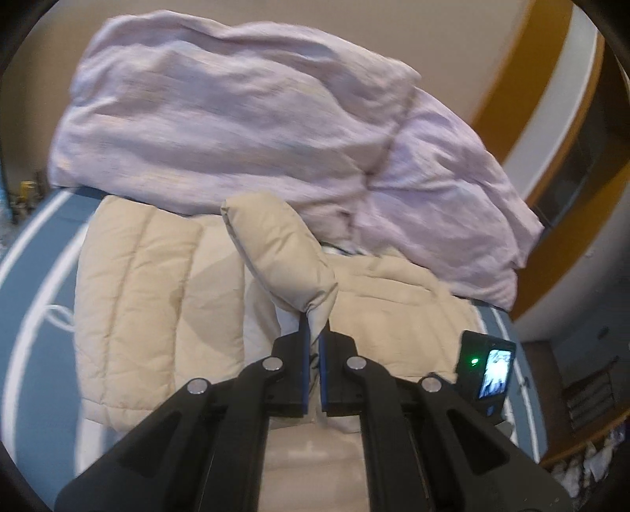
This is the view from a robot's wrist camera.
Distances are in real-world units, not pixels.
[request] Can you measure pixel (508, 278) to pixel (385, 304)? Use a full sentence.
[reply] The segment joining pixel (508, 278) and pixel (385, 304) has a length of 432 mm.
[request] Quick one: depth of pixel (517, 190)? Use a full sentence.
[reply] Pixel (517, 190) is at a depth of 519 mm.
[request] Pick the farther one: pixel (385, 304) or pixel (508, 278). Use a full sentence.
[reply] Comparing how far pixel (385, 304) and pixel (508, 278) are from the camera, the farther is pixel (508, 278).
